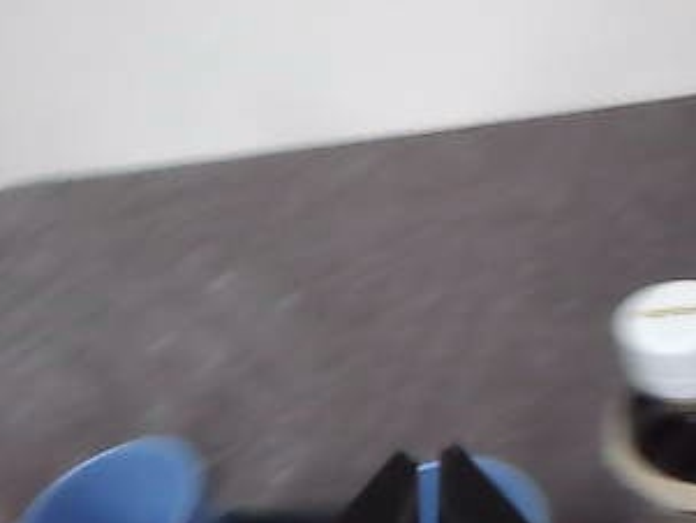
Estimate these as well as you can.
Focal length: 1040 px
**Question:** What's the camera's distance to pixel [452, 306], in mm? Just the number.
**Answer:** 661

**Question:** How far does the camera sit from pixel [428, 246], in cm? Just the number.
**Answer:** 72.5

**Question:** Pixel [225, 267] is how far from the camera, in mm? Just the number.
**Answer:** 813

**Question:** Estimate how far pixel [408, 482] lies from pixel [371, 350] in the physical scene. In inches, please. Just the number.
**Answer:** 21.5

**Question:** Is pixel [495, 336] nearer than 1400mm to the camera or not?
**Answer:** Yes

